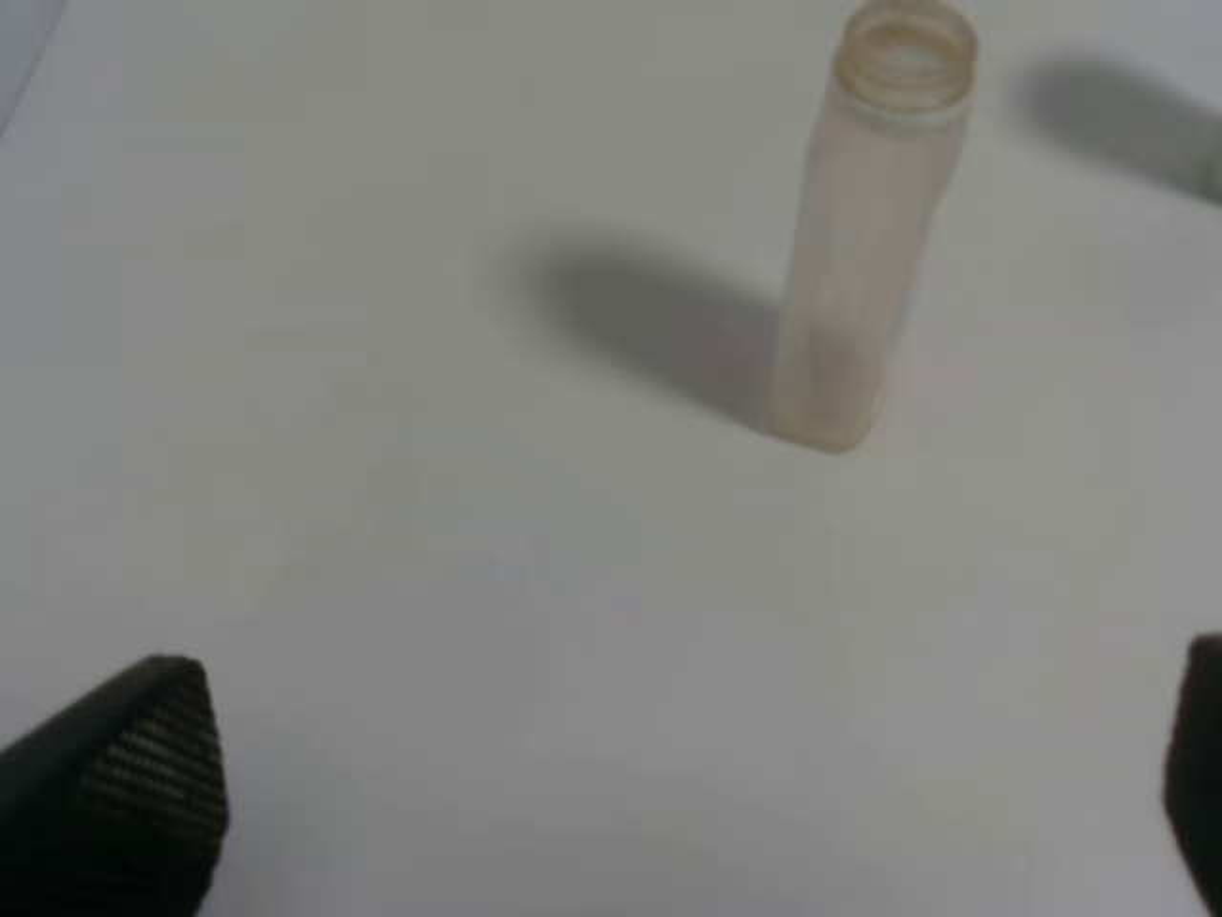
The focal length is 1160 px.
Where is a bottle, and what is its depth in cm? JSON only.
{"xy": [892, 119], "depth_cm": 32.4}
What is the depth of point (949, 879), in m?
0.333
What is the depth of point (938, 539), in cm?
40.7
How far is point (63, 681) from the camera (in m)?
0.369
